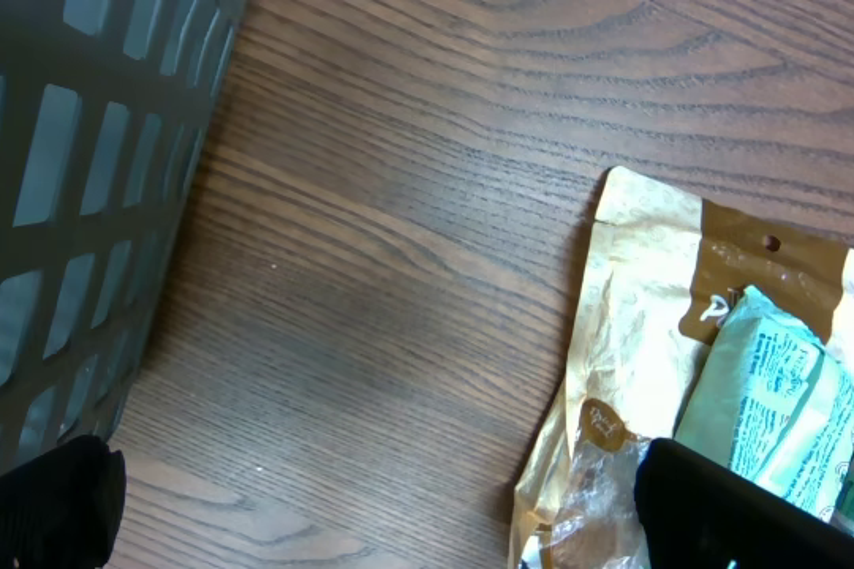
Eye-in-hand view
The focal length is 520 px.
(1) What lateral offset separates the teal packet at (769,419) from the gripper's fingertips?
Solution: Right: 15.5 centimeters
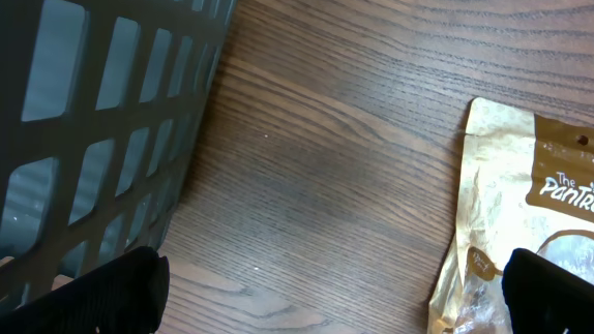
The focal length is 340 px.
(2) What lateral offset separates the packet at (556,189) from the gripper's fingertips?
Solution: Right: 15.9 centimeters
